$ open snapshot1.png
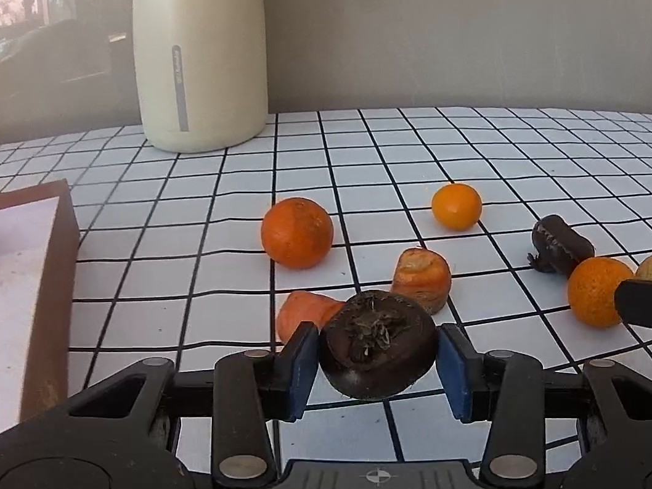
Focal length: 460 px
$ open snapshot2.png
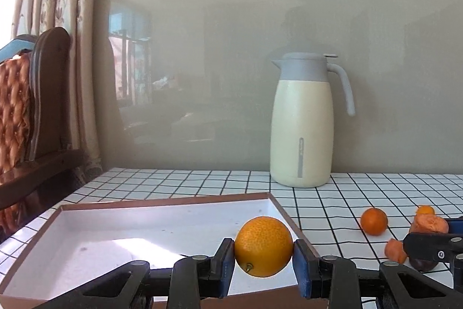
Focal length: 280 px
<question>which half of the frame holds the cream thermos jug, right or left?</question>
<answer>right</answer>
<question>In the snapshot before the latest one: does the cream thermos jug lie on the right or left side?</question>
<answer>left</answer>
